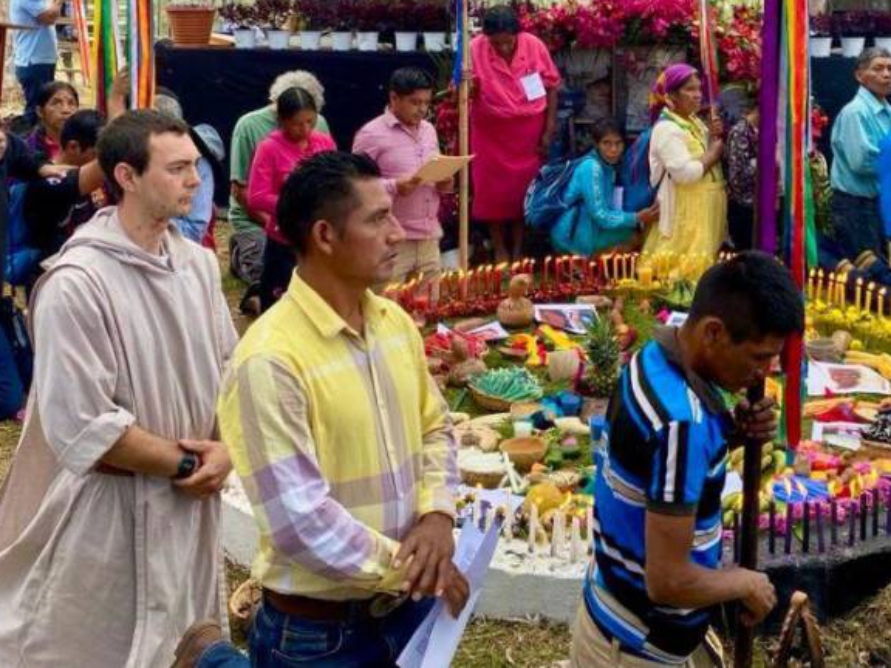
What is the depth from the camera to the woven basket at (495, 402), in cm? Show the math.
Edge pixels: (468, 392), (529, 403)
True span parallel to the image plane ≈ 29.6 cm
Apparent span = √((529 - 468)² + (403 - 392)²) = 62 px
Focal length ≈ 1290 px
Depth = focal length · true span / apparent span = 1290 · 29.6 / 62 = 615.9 cm
